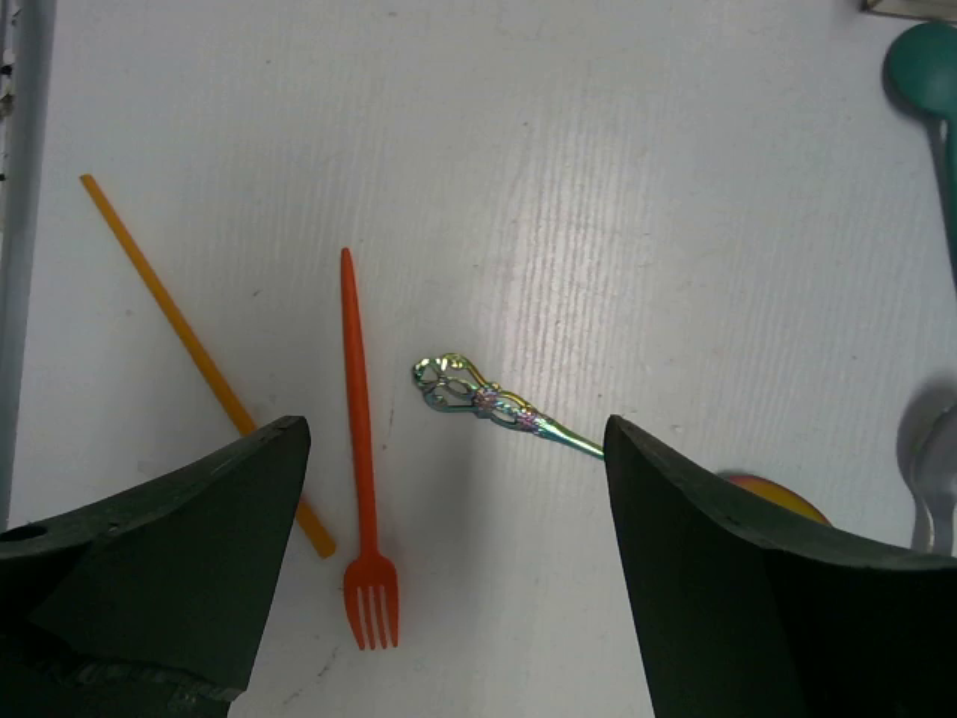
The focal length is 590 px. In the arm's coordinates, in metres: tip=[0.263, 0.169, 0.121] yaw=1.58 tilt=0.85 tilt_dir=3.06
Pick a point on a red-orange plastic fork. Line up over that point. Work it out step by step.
Red-orange plastic fork: pixel (359, 448)
Going straight down, the gripper lands at: (437, 394)
Error right in the picture ≈ -0.033 m
Error up in the picture ≈ -0.024 m
Picture right, in the arm's axes = (cos(yaw), sin(yaw)) = (cos(1.58), sin(1.58)) = (-0.009, 1.000)
Picture up, in the arm's axes = (-sin(yaw), cos(yaw)) = (-1.000, -0.009)
Move = error right * picture right + error up * picture up = -0.033 * (-0.009, 1.000) + (-0.024) * (-1.000, -0.009) = (0.024, -0.033) m
Target = tip + move = (0.263, 0.169) + (0.024, -0.033) = (0.287, 0.136) m
Distance to move = sqrt(0.024^2 + (-0.033)^2) = 0.041 m
Lined up to begin with (within 0.02 m)? 0.041 >= 0.02, so no
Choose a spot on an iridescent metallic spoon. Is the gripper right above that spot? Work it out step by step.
Iridescent metallic spoon: pixel (494, 400)
Going straight down, the gripper lands at: (437, 394)
Error right in the picture ≈ 0.025 m
Error up in the picture ≈ -0.002 m
Picture right, in the arm's axes = (cos(yaw), sin(yaw)) = (cos(1.58), sin(1.58)) = (-0.009, 1.000)
Picture up, in the arm's axes = (-sin(yaw), cos(yaw)) = (-1.000, -0.009)
Move = error right * picture right + error up * picture up = 0.025 * (-0.009, 1.000) + (-0.002) * (-1.000, -0.009) = (0.002, 0.025) m
Target = tip + move = (0.263, 0.169) + (0.002, 0.025) = (0.265, 0.194) m
Distance to move = sqrt(0.002^2 + 0.025^2) = 0.025 m
Lined up (within 0.02 m)? 0.025 >= 0.02, so no
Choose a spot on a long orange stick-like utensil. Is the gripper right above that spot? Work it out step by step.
Long orange stick-like utensil: pixel (195, 352)
Going straight down, the gripper lands at: (437, 394)
Error right in the picture ≈ -0.103 m
Error up in the picture ≈ 0.017 m
Picture right, in the arm's axes = (cos(yaw), sin(yaw)) = (cos(1.58), sin(1.58)) = (-0.009, 1.000)
Picture up, in the arm's axes = (-sin(yaw), cos(yaw)) = (-1.000, -0.009)
Move = error right * picture right + error up * picture up = -0.103 * (-0.009, 1.000) + 0.017 * (-1.000, -0.009) = (-0.016, -0.103) m
Target = tip + move = (0.263, 0.169) + (-0.016, -0.103) = (0.247, 0.066) m
Distance to move = sqrt((-0.016)^2 + (-0.103)^2) = 0.104 m
Lined up (within 0.02 m)? 0.104 >= 0.02, so no
